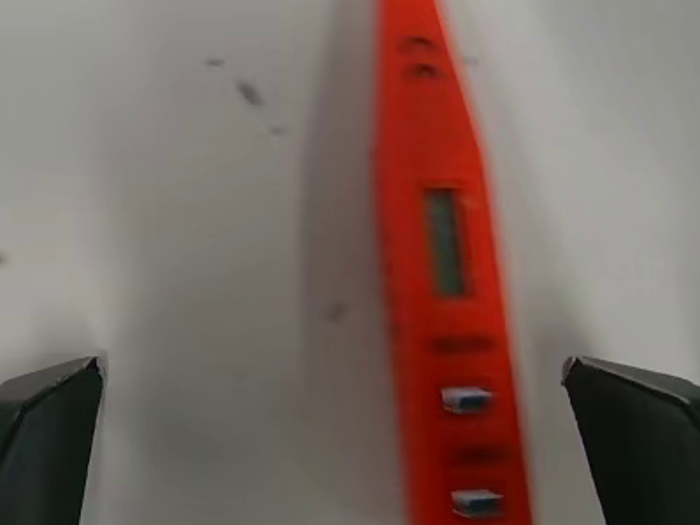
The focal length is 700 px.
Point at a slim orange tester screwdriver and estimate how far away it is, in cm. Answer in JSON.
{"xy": [446, 255], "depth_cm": 9.6}
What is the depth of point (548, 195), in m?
0.106
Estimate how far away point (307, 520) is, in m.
0.101
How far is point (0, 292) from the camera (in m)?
0.104
